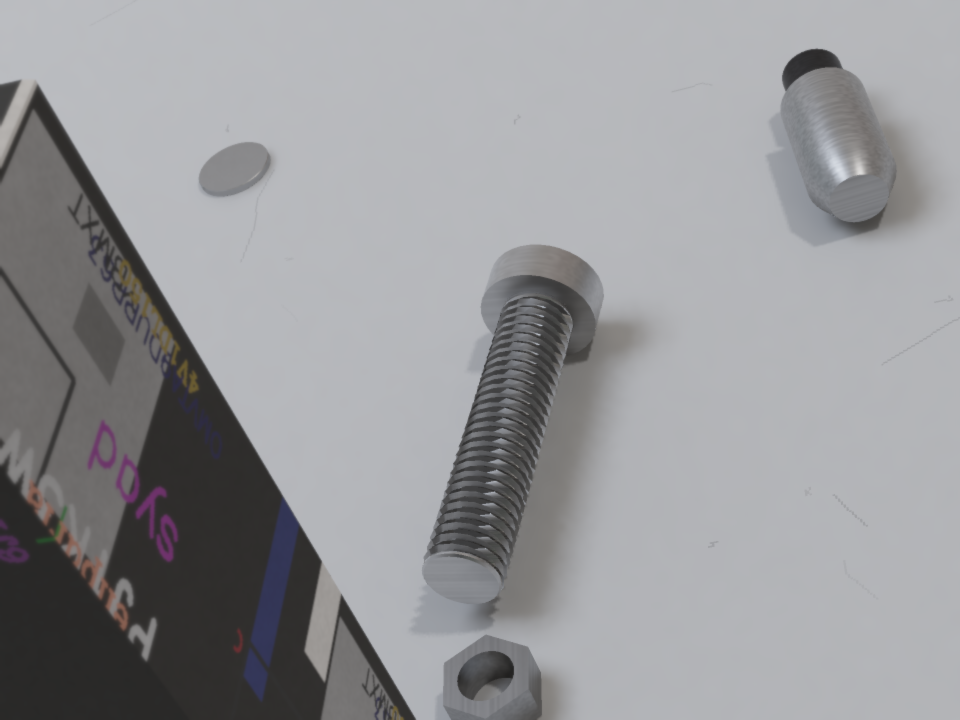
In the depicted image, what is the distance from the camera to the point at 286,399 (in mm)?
412

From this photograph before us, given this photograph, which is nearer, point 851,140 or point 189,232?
point 851,140

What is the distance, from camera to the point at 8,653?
0.184 meters

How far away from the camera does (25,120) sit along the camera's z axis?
177 millimetres

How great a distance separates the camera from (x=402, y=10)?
0.514 m

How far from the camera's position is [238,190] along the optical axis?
475 millimetres

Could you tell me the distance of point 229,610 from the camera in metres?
0.202

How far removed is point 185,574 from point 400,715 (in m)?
0.063

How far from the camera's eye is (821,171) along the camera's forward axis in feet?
1.261

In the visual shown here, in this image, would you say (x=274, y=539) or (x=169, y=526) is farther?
(x=274, y=539)

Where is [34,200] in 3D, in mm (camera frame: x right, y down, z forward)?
(-43, -15, 176)

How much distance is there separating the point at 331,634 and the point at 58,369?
2.65 inches

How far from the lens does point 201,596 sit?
19.6 centimetres

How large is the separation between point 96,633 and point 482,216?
26.6 centimetres

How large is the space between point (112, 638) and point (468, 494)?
16.9 cm

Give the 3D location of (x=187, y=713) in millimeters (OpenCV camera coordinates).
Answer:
(-30, 37, 189)

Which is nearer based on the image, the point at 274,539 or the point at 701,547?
the point at 274,539
